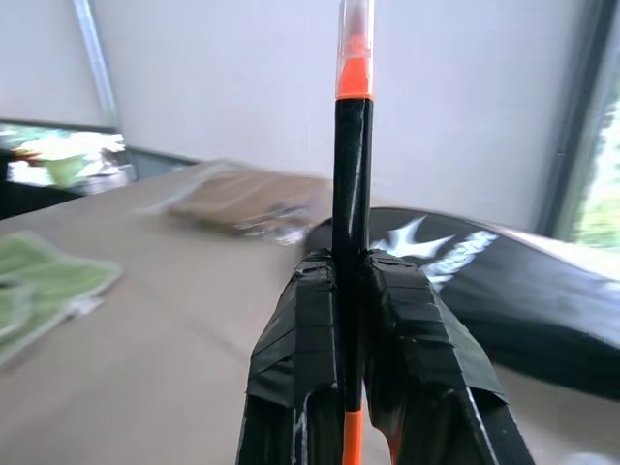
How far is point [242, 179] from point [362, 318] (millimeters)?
Roughly 526mm
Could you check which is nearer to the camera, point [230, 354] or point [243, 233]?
Point [230, 354]
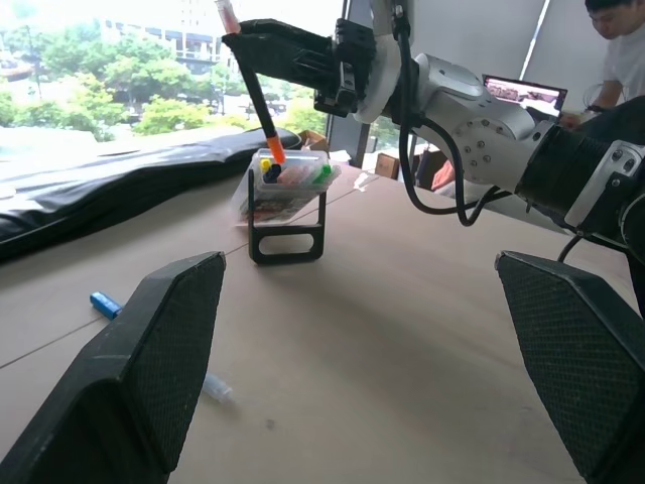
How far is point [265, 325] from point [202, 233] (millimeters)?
Roughly 164mm
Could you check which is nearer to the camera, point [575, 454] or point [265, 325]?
Point [575, 454]
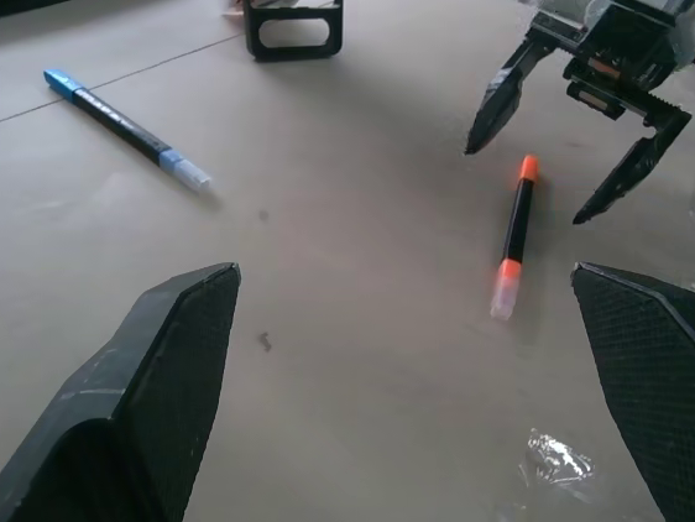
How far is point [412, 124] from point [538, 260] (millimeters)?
Roughly 133mm
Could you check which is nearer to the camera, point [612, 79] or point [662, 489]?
Point [662, 489]
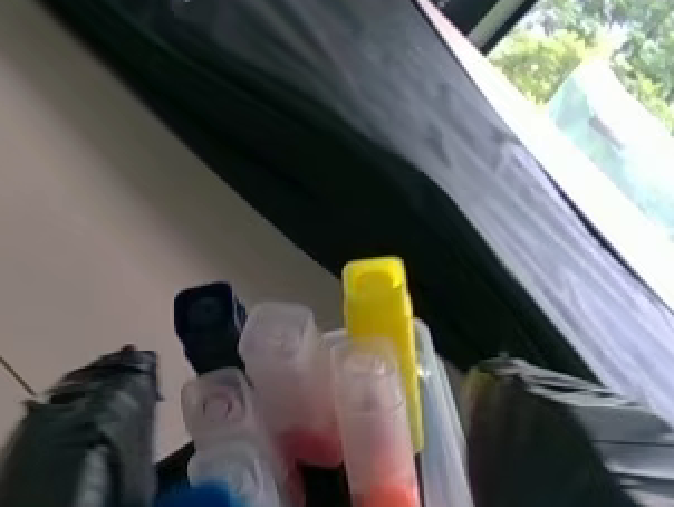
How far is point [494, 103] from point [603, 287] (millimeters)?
Roughly 107mm
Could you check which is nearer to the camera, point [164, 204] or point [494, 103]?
Point [164, 204]
